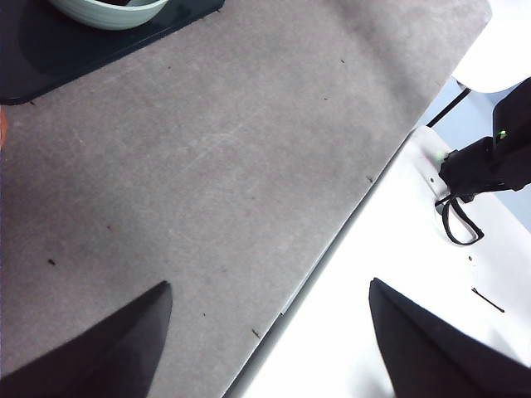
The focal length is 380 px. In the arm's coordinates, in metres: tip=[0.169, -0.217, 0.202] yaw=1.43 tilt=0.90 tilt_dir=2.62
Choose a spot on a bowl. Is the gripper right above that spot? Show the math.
Bowl: pixel (93, 12)
Spot straight below the gripper: (167, 343)
Gap right in the image: about -0.093 m
Gap up in the image: about 0.220 m
Image right, in the arm's axes = (cos(yaw), sin(yaw)) = (cos(1.43), sin(1.43)) = (0.140, 0.990)
Image up, in the arm's axes = (-sin(yaw), cos(yaw)) = (-0.990, 0.140)
Move = gap right * image right + gap up * image up = -0.093 * (0.140, 0.990) + 0.220 * (-0.990, 0.140) = (-0.231, -0.061) m
Goal = tip + move = (0.169, -0.217) + (-0.231, -0.061) = (-0.062, -0.278) m
Distance to move = sqrt((-0.231)^2 + (-0.061)^2) = 0.239 m
Lined up (within 0.02 m)? 0.239 >= 0.02, so no
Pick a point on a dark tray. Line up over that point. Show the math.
Dark tray: pixel (48, 50)
Spot straight below the gripper: (167, 343)
Gap right in the image: about -0.122 m
Gap up in the image: about 0.211 m
Image right, in the arm's axes = (cos(yaw), sin(yaw)) = (cos(1.43), sin(1.43)) = (0.140, 0.990)
Image up, in the arm's axes = (-sin(yaw), cos(yaw)) = (-0.990, 0.140)
Move = gap right * image right + gap up * image up = -0.122 * (0.140, 0.990) + 0.211 * (-0.990, 0.140) = (-0.226, -0.091) m
Goal = tip + move = (0.169, -0.217) + (-0.226, -0.091) = (-0.057, -0.308) m
Distance to move = sqrt((-0.226)^2 + (-0.091)^2) = 0.244 m
Lined up before moving (within 0.02 m)? 0.244 >= 0.02, so no
